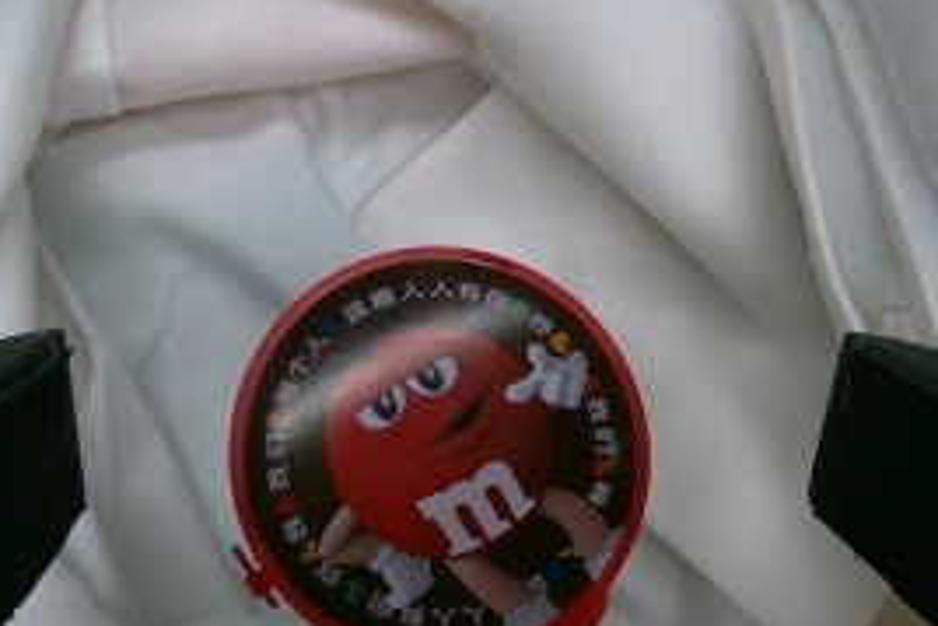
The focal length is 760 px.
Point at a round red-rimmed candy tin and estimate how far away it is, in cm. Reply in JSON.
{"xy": [439, 435], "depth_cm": 11.3}
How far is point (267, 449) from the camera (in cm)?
11.3
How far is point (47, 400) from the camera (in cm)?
8.3
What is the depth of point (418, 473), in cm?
11.2
